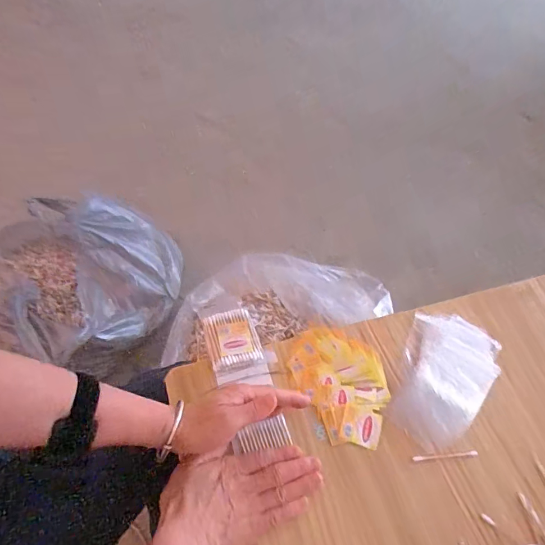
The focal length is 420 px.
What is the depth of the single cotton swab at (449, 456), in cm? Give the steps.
Edge pixels: (411, 459), (478, 453)
Real size: about 7.0 cm
Apparent size = sqrt((478 - 411)^2 + (459 - 453)^2) = 67 px
Distance from the camera = focal length * real size / apparent size = 420 * 7.0 / 67 = 43.9 cm
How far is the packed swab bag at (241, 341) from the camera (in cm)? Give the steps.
Edge pixels: (236, 308), (253, 384)
Real size: about 9.4 cm
Apparent size = sqrt((253 - 236)^2 + (384 - 308)^2) = 78 px
Distance from the camera = focal length * real size / apparent size = 420 * 9.4 / 78 = 50.6 cm
